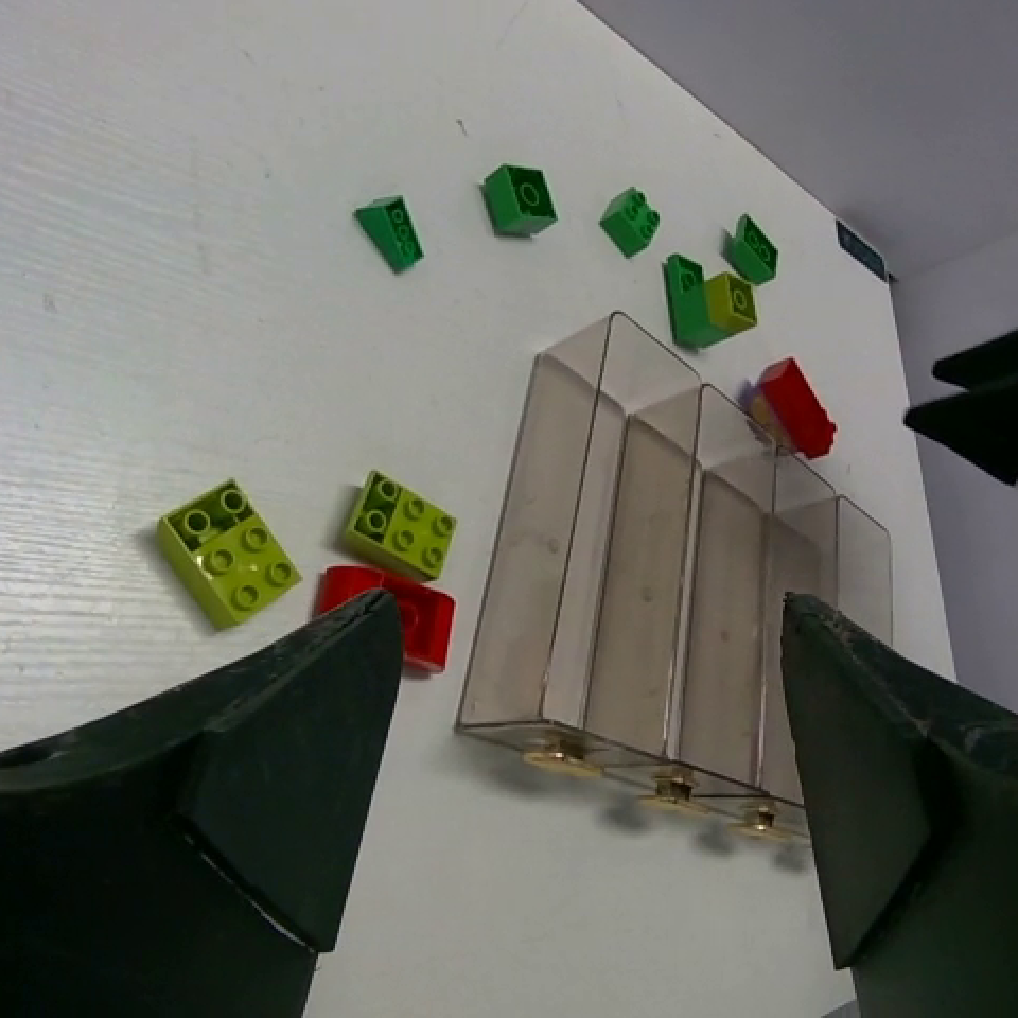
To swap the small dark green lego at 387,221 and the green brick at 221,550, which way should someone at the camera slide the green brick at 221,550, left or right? Right
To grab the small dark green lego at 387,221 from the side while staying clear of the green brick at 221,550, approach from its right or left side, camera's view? Right
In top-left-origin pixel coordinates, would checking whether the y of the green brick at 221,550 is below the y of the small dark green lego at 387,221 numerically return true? No
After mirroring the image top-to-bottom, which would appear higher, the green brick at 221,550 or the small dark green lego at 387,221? The green brick
